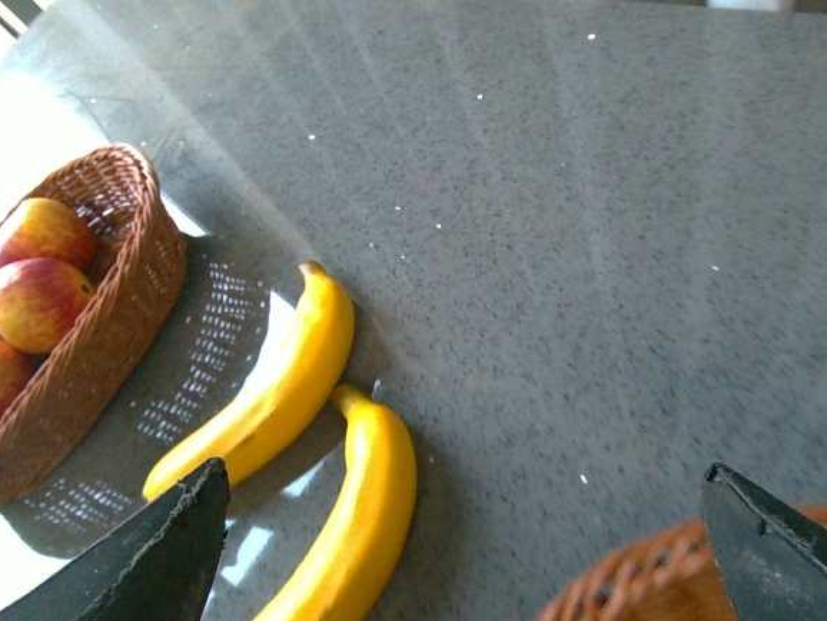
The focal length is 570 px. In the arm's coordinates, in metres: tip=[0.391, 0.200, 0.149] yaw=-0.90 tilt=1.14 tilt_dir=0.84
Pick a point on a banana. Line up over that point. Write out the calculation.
Banana: at (346, 568)
Where the gripper would land: (562, 604)
Offset right in the image ≈ -0.102 m
Offset up in the image ≈ 0.026 m
Image right, in the arm's axes = (cos(yaw), sin(yaw)) = (cos(-0.90), sin(-0.90)) = (0.622, -0.783)
Image up, in the arm's axes = (-sin(yaw), cos(yaw)) = (0.783, 0.622)
Move = offset right * image right + offset up * image up = -0.102 * (0.622, -0.783) + 0.026 * (0.783, 0.622) = (-0.043, 0.096) m
Goal = tip + move = (0.391, 0.200) + (-0.043, 0.096) = (0.348, 0.296) m
Distance to move = sqrt((-0.043)^2 + 0.096^2) = 0.105 m
Lined up before the move (within 0.02 m)? 0.105 >= 0.02, so no
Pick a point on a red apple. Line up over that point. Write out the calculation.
Red apple: at (37, 296)
Where the gripper would land: (562, 604)
Offset right in the image ≈ -0.349 m
Offset up in the image ≈ 0.222 m
Image right, in the arm's axes = (cos(yaw), sin(yaw)) = (cos(-0.90), sin(-0.90)) = (0.622, -0.783)
Image up, in the arm's axes = (-sin(yaw), cos(yaw)) = (0.783, 0.622)
Move = offset right * image right + offset up * image up = -0.349 * (0.622, -0.783) + 0.222 * (0.783, 0.622) = (-0.043, 0.411) m
Goal = tip + move = (0.391, 0.200) + (-0.043, 0.411) = (0.348, 0.611) m
Distance to move = sqrt((-0.043)^2 + 0.411^2) = 0.413 m
Lined up before the move (within 0.02 m)? 0.413 >= 0.02, so no
